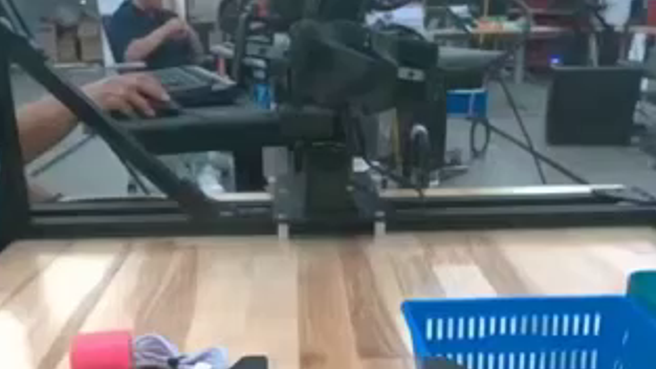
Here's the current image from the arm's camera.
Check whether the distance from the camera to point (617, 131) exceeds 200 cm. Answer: yes
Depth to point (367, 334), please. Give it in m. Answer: 0.530 m
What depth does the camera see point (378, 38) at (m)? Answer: 0.613 m
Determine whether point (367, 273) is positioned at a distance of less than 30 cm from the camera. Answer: no
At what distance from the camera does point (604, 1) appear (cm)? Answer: 392.4 cm
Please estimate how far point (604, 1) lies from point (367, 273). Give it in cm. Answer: 373.9 cm
